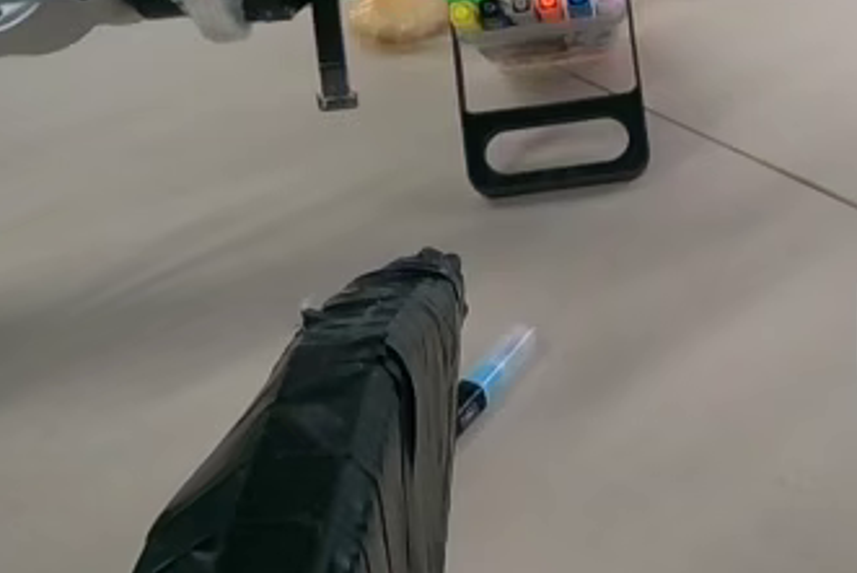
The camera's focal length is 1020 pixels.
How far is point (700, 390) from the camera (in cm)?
31.0
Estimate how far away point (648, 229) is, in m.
0.392
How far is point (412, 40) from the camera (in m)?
0.572
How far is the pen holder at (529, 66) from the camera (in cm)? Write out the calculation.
Actual size: about 8.1 cm
Edges: (458, 75), (638, 54)
Size in the image = sqrt((638 - 458)^2 + (75 - 54)^2) = 181 px
Depth = focal length * actual size / size in the image = 1020 * 8.1 / 181 = 45.6 cm
